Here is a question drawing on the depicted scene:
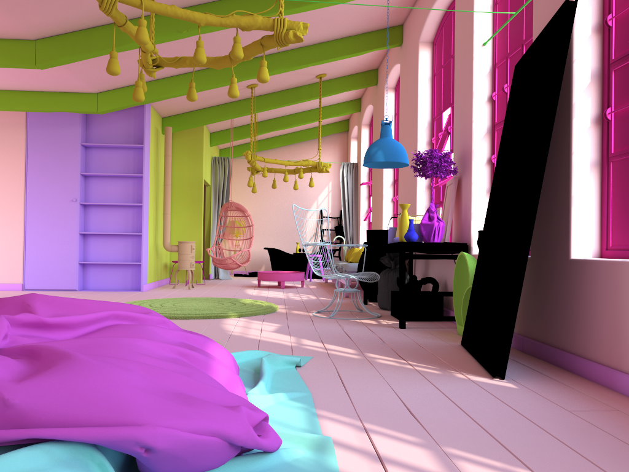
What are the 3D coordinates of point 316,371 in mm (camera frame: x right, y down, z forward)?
(13, 781, 3296)

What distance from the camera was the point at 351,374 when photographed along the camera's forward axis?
3225mm

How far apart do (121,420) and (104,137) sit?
27.2 ft

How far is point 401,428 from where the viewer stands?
2.26 metres

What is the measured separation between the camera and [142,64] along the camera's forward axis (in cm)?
495

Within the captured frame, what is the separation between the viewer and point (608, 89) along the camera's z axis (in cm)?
341

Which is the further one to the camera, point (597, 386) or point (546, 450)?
point (597, 386)

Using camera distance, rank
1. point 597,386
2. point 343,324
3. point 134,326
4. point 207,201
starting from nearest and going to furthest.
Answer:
point 134,326
point 597,386
point 343,324
point 207,201

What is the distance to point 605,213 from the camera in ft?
11.2

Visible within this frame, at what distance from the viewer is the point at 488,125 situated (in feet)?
17.2

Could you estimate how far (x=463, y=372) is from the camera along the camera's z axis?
3319mm

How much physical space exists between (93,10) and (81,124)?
3454mm

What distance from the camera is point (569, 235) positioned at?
11.3 ft

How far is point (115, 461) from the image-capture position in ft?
5.17

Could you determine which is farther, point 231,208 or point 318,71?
point 231,208

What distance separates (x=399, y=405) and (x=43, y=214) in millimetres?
7664

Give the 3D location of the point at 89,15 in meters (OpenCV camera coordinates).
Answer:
(-2.32, -2.34, 5.64)

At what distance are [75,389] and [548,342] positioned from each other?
3165 millimetres

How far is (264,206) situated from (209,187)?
7.44 ft

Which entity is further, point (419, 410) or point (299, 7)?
point (299, 7)

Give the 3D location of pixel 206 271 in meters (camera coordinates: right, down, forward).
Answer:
(-2.44, 0.67, 12.25)

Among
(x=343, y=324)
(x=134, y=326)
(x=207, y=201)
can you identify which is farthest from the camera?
(x=207, y=201)

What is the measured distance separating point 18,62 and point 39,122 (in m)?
2.97
